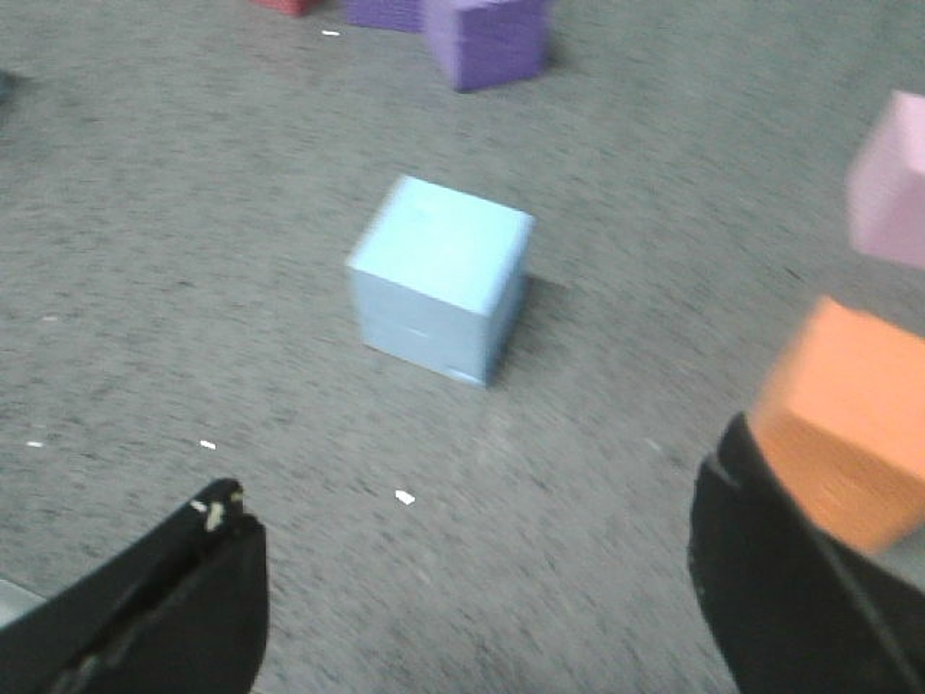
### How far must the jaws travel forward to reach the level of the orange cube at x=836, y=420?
Around 135mm forward.

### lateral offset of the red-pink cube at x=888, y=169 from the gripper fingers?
It comes to 217mm right.

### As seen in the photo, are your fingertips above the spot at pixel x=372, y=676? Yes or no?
Yes.

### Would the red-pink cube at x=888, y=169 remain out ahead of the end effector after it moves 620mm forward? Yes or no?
No

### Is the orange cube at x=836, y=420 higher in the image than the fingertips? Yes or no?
Yes.

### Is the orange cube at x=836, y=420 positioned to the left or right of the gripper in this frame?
The answer is right.

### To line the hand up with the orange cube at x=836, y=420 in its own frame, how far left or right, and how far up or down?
You'd move 133mm right and 51mm down.

